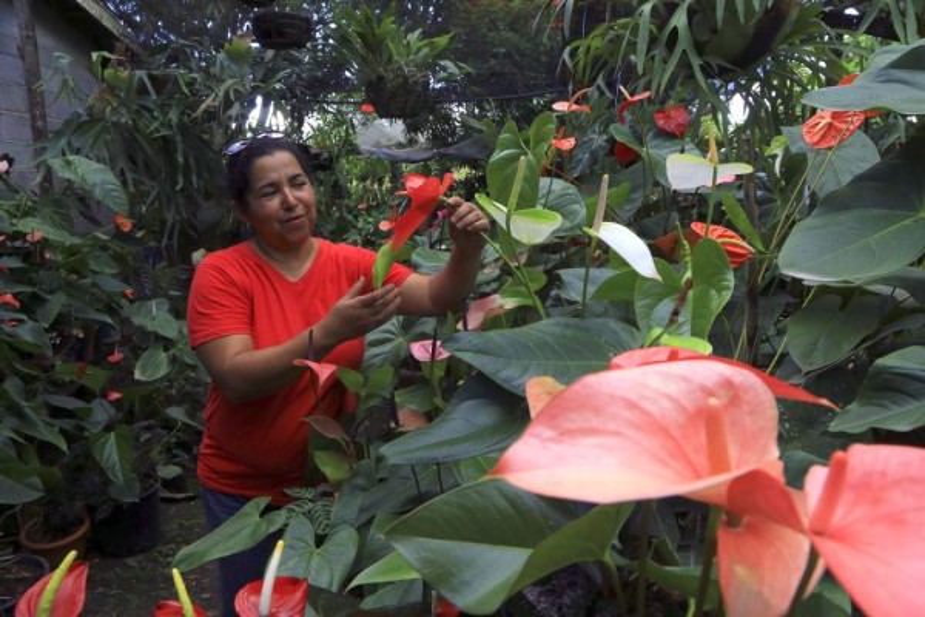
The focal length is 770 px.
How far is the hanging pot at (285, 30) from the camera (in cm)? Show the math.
Opposite edges: (251, 28), (312, 34)
Actual size ≈ 21.9 cm
Size in pixels = √((312 − 251)² + (34 − 28)²) = 61 px
Depth = focal length × actual size ÷ size in pixels = 770 × 21.9 ÷ 61 = 276.4 cm
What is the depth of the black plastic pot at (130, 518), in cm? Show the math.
Opposite edges: (91, 526), (161, 526)
Actual size ≈ 22.4 cm
Size in pixels = 161 − 91 = 70 px
Depth = focal length × actual size ÷ size in pixels = 770 × 22.4 ÷ 70 = 246.4 cm
